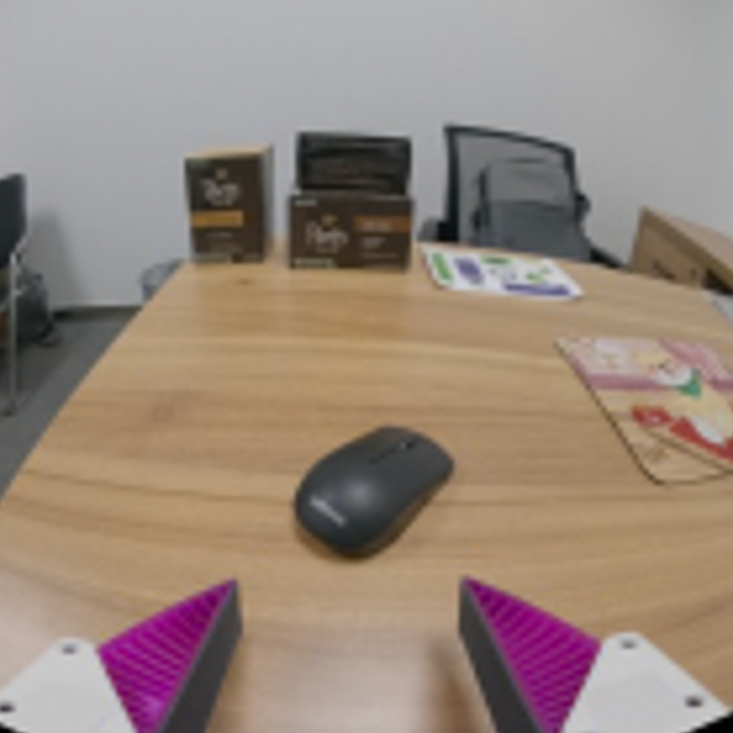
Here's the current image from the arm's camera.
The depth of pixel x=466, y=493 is twenty-eight centimetres.
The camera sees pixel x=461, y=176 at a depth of one hundred twenty-four centimetres.
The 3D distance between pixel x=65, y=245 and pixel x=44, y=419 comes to eighty-six centimetres.
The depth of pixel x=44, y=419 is one hundred thirty-five centimetres.
